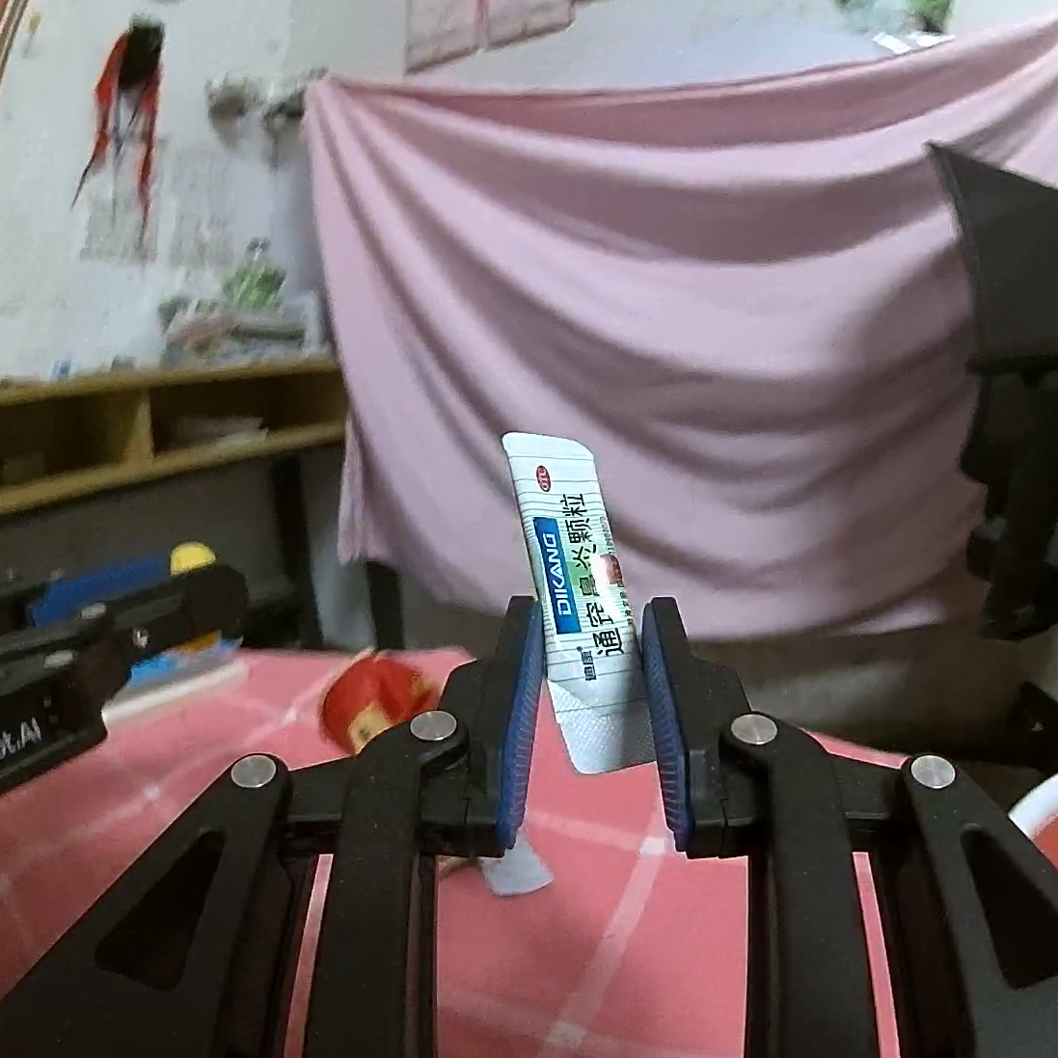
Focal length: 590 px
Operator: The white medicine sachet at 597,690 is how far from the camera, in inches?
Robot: The white medicine sachet at 597,690 sits about 4.4 in away.
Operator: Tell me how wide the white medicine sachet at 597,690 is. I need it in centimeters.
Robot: 1.9 cm, roughly.
